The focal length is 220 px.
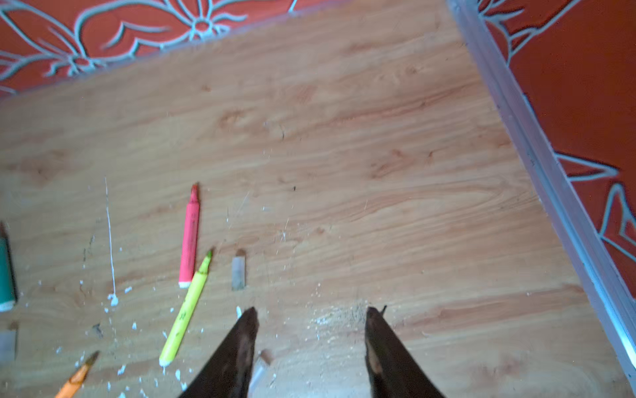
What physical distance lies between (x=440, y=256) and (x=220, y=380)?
0.872 feet

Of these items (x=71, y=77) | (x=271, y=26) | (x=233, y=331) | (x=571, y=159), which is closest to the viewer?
(x=233, y=331)

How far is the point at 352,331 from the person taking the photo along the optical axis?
0.817ft

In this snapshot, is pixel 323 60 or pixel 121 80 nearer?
pixel 323 60

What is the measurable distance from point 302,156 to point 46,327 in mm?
395

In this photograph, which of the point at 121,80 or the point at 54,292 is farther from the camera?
the point at 121,80

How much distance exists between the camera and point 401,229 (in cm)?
27.1

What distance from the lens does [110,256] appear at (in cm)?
30.4

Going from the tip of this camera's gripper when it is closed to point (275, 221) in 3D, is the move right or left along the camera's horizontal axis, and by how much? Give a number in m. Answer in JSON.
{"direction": "left", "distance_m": 0.045}

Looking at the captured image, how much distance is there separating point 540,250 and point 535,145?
0.479 feet

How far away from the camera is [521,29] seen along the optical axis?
1.077 ft

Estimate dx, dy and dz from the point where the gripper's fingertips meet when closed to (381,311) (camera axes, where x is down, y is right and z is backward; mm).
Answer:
(75, 80, -157)

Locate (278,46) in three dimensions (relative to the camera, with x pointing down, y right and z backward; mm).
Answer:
(-224, -53, -364)

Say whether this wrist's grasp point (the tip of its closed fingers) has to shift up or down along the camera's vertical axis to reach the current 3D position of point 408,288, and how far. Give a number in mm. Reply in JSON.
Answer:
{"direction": "down", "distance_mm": 51}

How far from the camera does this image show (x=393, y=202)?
0.920ft

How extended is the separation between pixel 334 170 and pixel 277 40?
0.770ft

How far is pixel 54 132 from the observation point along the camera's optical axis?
37.0cm

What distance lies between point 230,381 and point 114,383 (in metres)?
0.328

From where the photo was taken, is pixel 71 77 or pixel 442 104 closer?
pixel 442 104

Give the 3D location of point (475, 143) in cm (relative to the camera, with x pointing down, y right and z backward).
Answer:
(-5.9, 21.3, -28.8)

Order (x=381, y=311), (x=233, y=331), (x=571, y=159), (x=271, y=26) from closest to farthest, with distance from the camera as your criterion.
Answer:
(x=233, y=331) → (x=381, y=311) → (x=571, y=159) → (x=271, y=26)

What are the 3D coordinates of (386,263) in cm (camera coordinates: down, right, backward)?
(7.9, 9.0, -26.3)

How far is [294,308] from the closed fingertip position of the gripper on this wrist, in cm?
18.5

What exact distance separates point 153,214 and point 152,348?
0.157 meters

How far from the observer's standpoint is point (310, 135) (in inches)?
12.47

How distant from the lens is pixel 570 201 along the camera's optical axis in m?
0.294

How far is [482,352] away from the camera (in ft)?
0.759
